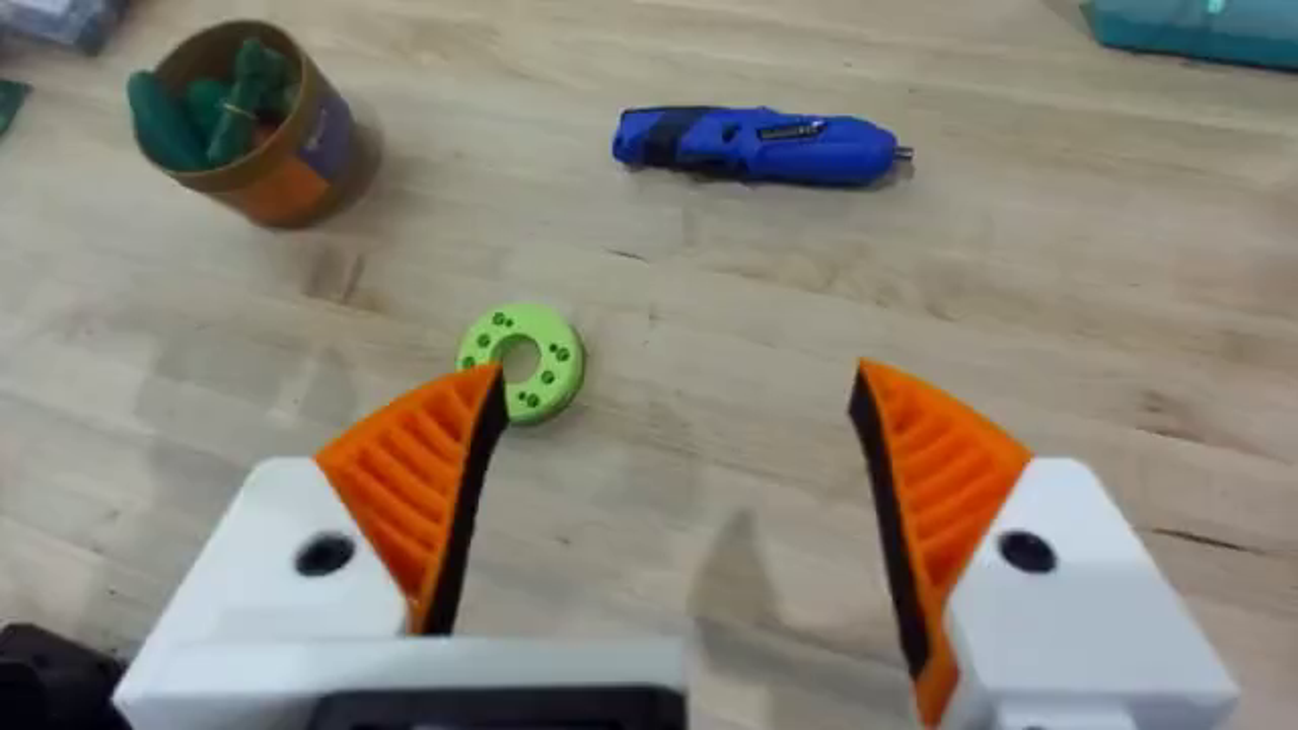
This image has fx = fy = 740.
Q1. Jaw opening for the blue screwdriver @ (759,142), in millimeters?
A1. Approximately 50mm.

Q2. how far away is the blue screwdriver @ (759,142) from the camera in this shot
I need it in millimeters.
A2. Approximately 528mm.

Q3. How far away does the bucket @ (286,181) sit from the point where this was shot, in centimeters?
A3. Approximately 56.5cm.

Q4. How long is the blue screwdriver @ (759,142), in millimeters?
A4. Approximately 218mm.

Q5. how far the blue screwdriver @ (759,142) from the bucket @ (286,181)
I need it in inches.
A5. Approximately 14.1in.

